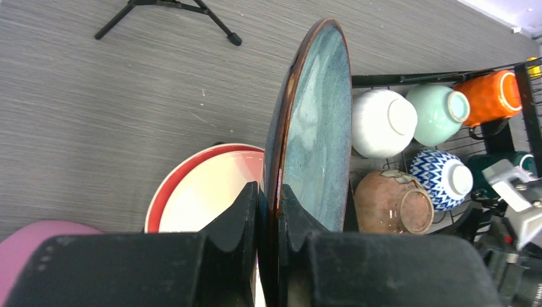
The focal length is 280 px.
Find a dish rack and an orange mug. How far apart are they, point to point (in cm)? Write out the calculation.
Dish rack: pixel (461, 145), depth ≈ 57.9 cm
Orange mug: pixel (490, 91), depth ≈ 48.0 cm
Offset in the image plane ≈ 9.4 cm
Depth offset = 57.9 - 48.0 = 9.9 cm
Distance = √(offset in the image plane² + depth offset²) = √(9.4² + 9.9²) = 13.7 cm
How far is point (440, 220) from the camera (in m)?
0.533
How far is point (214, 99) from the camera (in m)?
0.400
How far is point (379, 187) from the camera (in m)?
0.406
